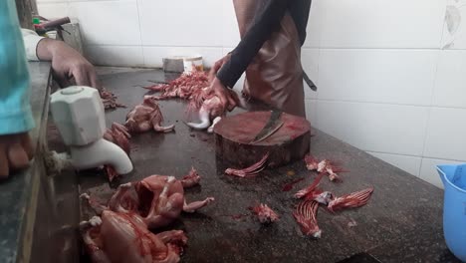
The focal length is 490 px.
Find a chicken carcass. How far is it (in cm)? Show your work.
Pixel: (153, 199)
Endpoints: (90, 204), (212, 197)
Apparent size = √((212 − 90)² + (204 − 197)²) = 122 px
Real size ≈ 32.3 cm
Depth = focal length × real size ÷ apparent size = 490 × 32.3 ÷ 122 = 129.7 cm
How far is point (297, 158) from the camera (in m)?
1.56
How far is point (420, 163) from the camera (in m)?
2.42
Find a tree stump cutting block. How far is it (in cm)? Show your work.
Pixel: (273, 144)
Endpoints: (215, 139), (310, 138)
Apparent size = √((310 − 215)² + (139 − 138)²) = 95 px
Real size ≈ 30.2 cm
Depth = focal length × real size ÷ apparent size = 490 × 30.2 ÷ 95 = 155.8 cm
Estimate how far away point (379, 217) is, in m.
1.27
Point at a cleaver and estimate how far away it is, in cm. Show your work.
Pixel: (269, 127)
Endpoints: (253, 143), (281, 112)
Apparent size = √((281 − 253)² + (143 − 112)²) = 42 px
Real size ≈ 14.1 cm
Depth = focal length × real size ÷ apparent size = 490 × 14.1 ÷ 42 = 164.5 cm
